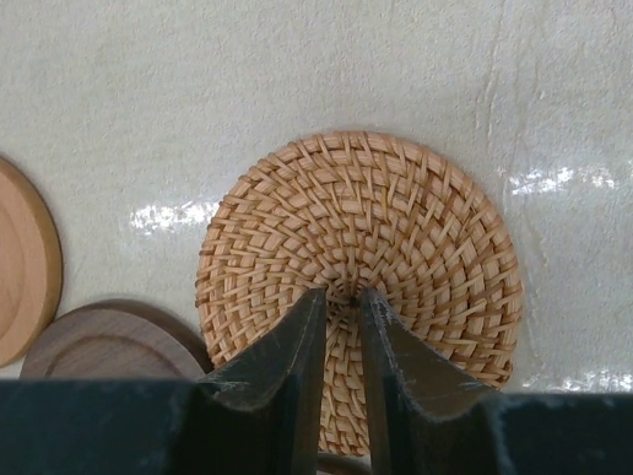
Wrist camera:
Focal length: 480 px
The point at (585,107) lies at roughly 13.5cm from the camera.
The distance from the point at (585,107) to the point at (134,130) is 14.8cm.
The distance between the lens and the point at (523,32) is 13.7cm.
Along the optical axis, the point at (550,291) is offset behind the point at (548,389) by 11.0cm.
